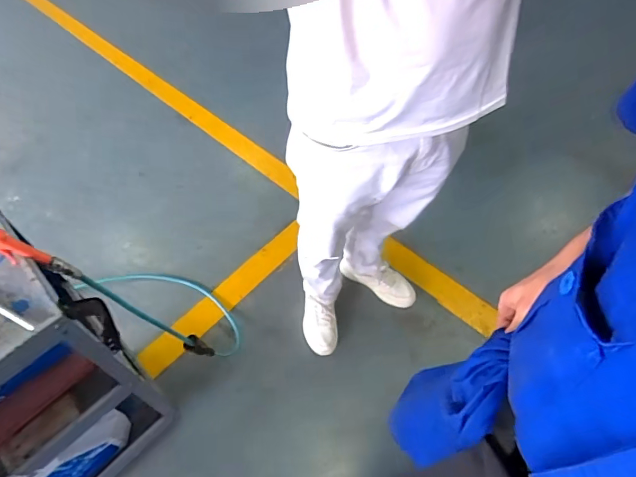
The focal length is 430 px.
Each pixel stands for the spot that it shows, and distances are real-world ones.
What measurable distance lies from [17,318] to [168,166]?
1298 millimetres

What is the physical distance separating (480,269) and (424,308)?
1.760 feet

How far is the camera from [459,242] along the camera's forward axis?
76.18 inches

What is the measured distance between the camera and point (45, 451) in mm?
864

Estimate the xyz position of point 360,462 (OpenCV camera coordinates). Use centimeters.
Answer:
(11.8, 65.0, 127.8)

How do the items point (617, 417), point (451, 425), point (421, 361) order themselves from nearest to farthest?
point (617, 417), point (451, 425), point (421, 361)

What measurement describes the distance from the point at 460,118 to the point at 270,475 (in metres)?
1.088

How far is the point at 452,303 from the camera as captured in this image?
1.571m

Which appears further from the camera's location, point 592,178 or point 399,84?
point 592,178

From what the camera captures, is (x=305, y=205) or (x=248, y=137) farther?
(x=248, y=137)

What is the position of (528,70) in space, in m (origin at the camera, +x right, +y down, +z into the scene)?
(0.868, -0.705, 1.812)

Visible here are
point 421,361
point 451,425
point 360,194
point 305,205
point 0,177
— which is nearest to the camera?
point 451,425

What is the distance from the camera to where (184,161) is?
1.911 meters

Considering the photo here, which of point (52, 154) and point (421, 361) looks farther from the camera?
point (52, 154)

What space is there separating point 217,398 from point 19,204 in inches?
50.88

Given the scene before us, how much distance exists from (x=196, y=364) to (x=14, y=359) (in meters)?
0.802

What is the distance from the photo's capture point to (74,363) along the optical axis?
95.0 centimetres

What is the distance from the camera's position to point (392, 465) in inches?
50.38

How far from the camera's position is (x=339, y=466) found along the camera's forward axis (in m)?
1.269

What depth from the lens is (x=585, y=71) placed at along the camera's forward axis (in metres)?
1.965

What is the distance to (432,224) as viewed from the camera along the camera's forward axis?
1933mm

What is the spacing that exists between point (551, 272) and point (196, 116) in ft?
6.420

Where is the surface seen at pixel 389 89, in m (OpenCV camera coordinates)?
(0.101, -0.216, 0.611)
